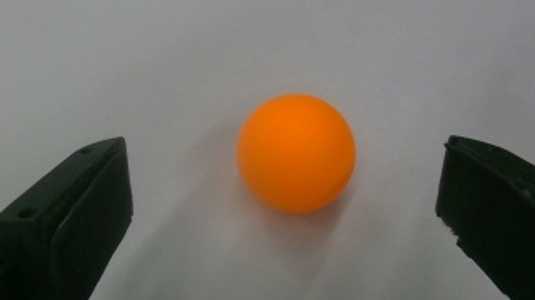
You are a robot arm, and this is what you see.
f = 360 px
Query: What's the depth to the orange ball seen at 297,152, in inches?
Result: 4.2
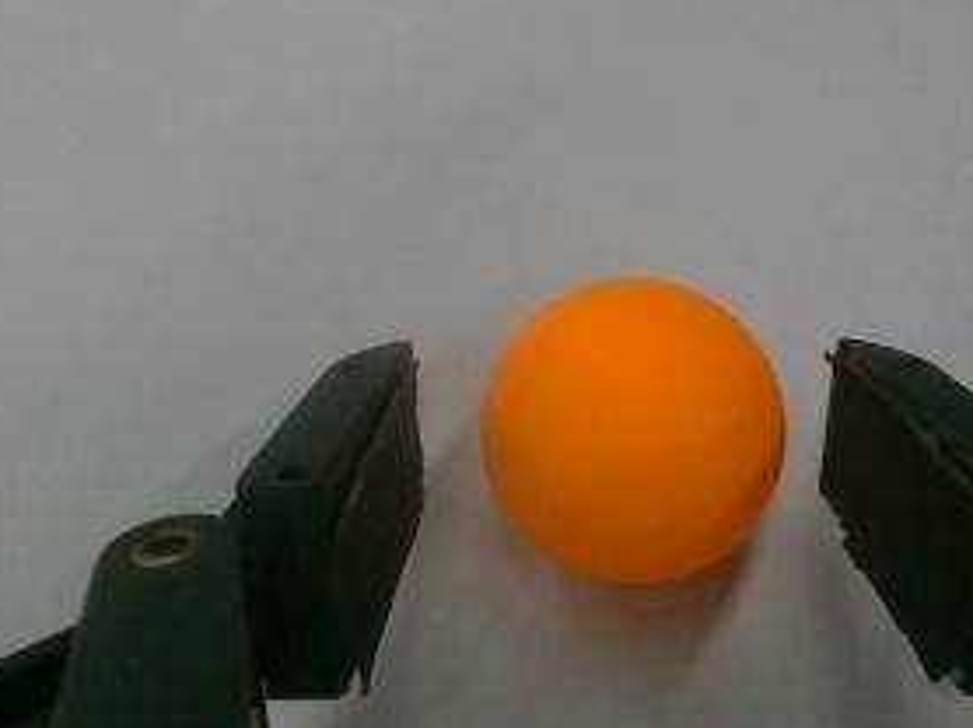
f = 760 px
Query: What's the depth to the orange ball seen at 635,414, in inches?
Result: 3.3
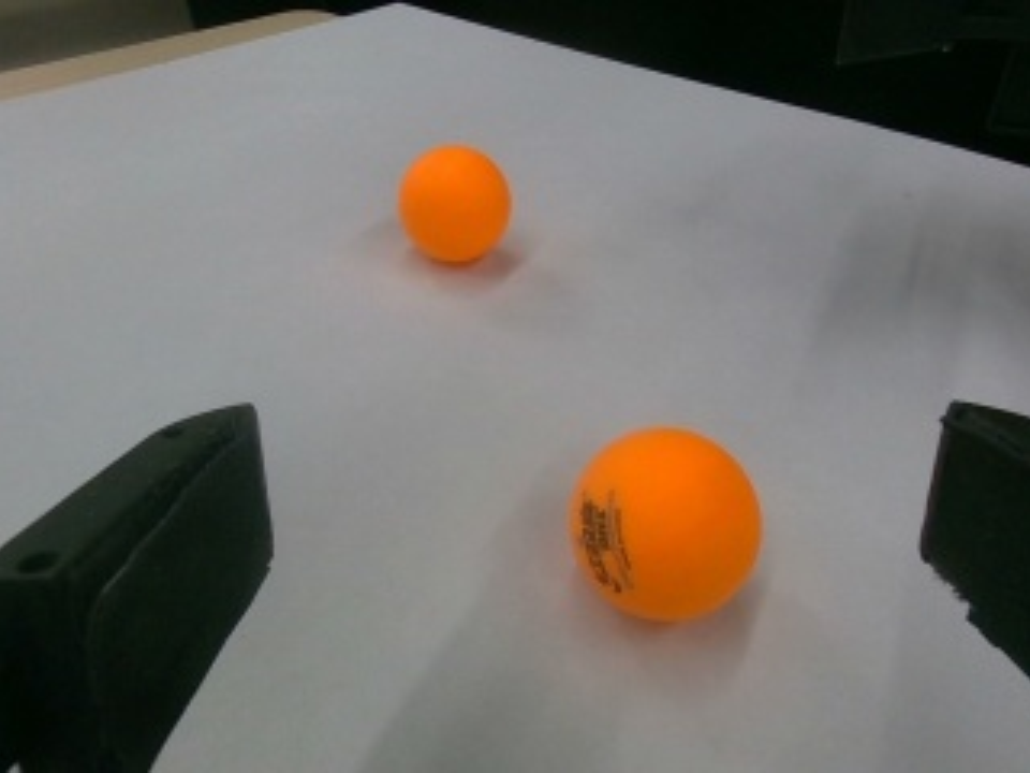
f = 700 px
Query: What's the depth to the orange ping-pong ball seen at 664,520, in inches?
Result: 5.2
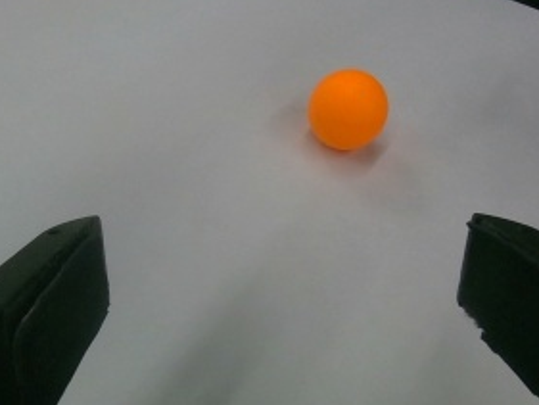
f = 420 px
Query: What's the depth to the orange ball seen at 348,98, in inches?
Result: 7.7
